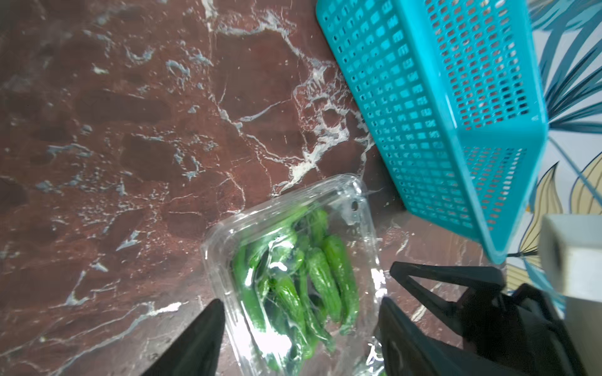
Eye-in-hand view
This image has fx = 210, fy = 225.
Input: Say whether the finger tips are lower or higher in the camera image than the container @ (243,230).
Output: lower
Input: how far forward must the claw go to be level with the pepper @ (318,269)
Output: ~75 mm
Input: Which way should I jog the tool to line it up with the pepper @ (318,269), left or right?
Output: right
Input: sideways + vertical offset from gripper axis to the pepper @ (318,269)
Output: right by 17 mm; down by 59 mm
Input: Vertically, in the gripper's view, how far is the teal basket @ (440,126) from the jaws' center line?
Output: up by 51 mm
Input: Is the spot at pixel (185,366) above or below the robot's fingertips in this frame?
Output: below
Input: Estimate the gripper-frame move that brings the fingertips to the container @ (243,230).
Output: left by 52 mm; down by 32 mm; forward by 93 mm
